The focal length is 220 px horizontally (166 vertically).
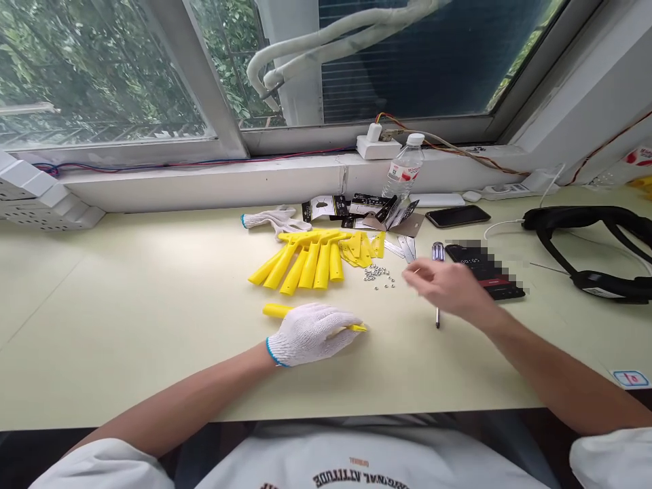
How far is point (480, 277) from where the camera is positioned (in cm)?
43.9

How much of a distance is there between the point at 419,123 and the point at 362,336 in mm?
719

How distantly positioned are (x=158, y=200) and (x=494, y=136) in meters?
0.954

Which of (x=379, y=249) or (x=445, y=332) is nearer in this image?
(x=445, y=332)

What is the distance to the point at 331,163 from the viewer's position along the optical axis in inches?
21.49

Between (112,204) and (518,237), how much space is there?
1050 mm

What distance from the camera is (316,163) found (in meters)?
0.548

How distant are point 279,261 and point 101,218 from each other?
0.607 meters

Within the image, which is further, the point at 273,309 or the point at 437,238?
the point at 437,238

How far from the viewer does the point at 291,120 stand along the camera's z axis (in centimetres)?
67.8

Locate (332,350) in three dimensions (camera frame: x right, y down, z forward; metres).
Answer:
(0.009, 0.198, 0.305)

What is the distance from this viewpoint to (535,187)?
0.602m

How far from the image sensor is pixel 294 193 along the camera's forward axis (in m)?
0.595

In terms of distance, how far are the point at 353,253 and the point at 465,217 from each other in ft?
2.101

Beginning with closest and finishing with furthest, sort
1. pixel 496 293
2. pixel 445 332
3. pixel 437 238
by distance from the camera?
pixel 445 332, pixel 496 293, pixel 437 238

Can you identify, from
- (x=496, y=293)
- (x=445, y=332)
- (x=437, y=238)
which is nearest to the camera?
(x=445, y=332)

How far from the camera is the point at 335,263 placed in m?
0.455

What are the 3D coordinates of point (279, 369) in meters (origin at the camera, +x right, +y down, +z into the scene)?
(-0.068, 0.238, 0.306)

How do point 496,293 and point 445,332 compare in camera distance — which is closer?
point 445,332

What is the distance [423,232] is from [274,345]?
453 mm

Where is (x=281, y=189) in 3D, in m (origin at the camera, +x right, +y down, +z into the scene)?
(-0.122, -0.197, 0.580)

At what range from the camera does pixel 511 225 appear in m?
0.544

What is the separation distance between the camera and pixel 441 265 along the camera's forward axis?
0.314 meters
